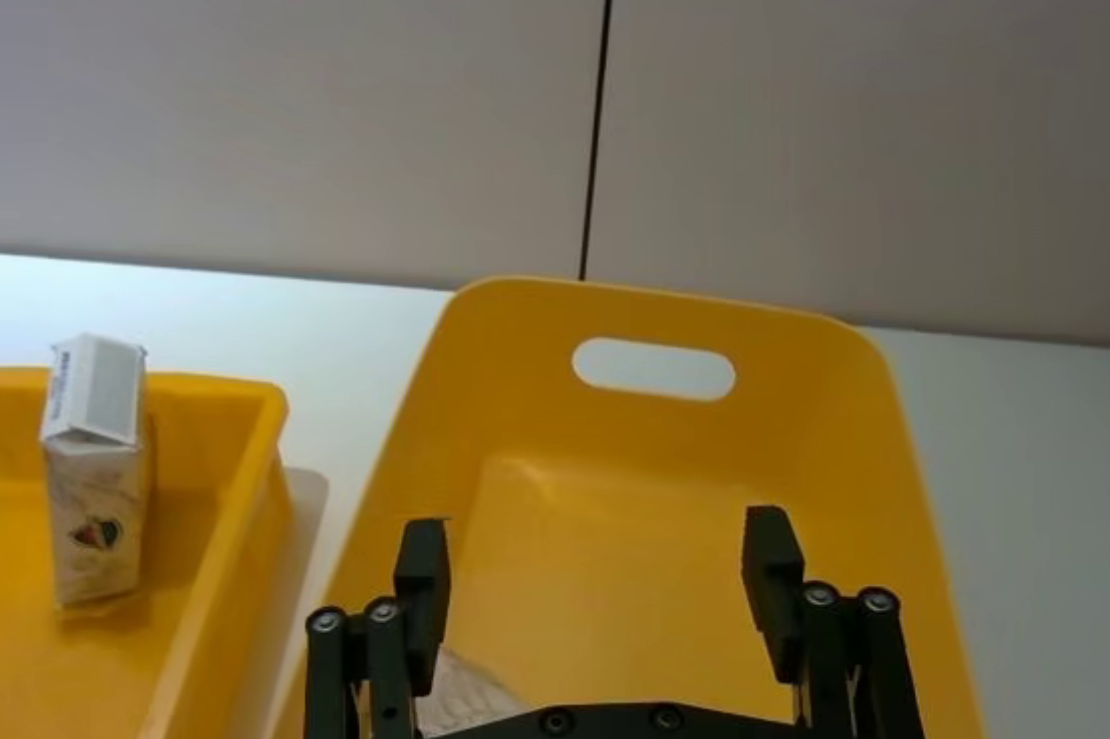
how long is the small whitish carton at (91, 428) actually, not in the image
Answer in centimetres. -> 11.8
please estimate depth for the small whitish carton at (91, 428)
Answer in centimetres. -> 30.0
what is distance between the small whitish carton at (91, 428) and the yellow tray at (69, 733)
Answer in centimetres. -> 12.8
